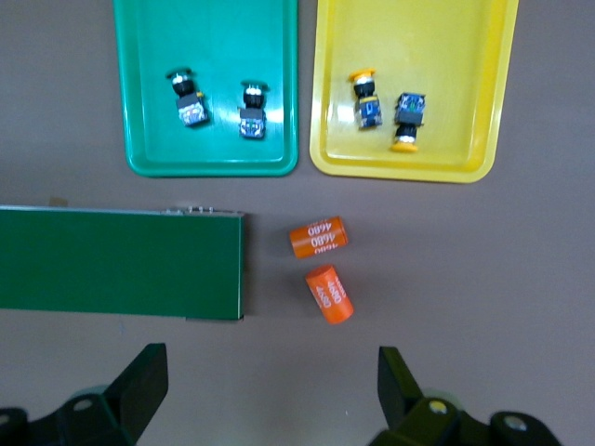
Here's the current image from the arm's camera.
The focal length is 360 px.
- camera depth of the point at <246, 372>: 60.3 cm
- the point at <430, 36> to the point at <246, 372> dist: 59.2 cm
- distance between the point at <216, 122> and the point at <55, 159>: 26.0 cm
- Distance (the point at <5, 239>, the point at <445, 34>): 68.6 cm
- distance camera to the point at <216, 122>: 53.7 cm
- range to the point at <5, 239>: 50.2 cm
